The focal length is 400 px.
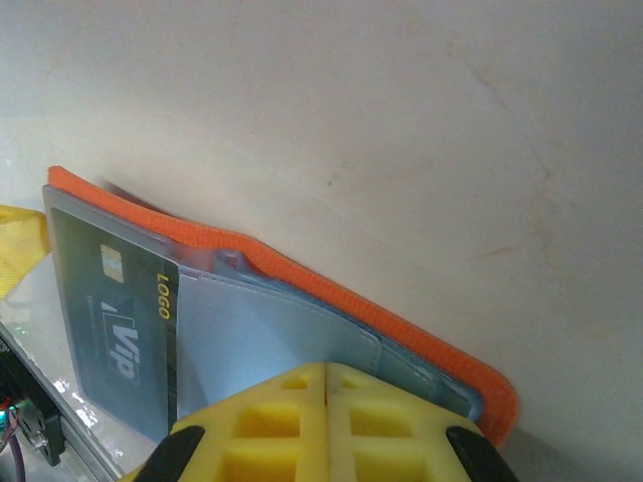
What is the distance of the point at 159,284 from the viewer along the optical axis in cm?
11.0

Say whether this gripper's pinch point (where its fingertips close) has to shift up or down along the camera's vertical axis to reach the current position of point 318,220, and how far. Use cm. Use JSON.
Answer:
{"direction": "up", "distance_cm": 3.8}

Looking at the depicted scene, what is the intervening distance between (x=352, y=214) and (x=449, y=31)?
37 mm

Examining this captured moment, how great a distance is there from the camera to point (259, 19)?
8.1 centimetres

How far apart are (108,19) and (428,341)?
122 millimetres

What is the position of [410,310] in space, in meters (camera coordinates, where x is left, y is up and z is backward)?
(-0.018, -0.014, -0.080)

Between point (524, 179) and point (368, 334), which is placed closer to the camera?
point (524, 179)

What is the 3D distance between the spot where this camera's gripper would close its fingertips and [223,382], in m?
0.035

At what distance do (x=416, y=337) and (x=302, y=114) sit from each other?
0.169 ft

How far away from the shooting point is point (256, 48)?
0.084 m

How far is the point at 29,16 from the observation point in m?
0.138

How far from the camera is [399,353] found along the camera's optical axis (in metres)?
0.082

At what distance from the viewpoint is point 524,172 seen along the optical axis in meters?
0.061

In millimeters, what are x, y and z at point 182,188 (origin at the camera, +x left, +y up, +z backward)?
(40, 15, -114)

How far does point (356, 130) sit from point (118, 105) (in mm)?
86

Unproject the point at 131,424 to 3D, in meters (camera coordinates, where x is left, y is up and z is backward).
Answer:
(0.072, -0.070, -0.149)

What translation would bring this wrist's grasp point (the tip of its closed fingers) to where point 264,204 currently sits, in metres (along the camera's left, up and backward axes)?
(0.015, 0.043, -0.002)

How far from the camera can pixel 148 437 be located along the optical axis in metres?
0.146

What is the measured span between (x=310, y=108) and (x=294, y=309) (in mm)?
45

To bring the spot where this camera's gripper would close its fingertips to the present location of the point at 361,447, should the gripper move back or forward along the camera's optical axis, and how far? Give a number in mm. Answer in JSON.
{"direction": "back", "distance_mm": 35}

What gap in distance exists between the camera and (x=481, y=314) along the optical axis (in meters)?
0.072

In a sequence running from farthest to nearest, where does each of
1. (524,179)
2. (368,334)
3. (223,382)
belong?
(223,382)
(368,334)
(524,179)

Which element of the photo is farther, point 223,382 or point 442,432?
point 223,382

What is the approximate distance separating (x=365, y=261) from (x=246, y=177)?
3.7 centimetres

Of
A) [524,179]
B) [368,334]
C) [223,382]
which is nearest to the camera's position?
[524,179]

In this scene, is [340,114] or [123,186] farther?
[123,186]

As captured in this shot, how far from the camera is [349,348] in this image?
0.088 m
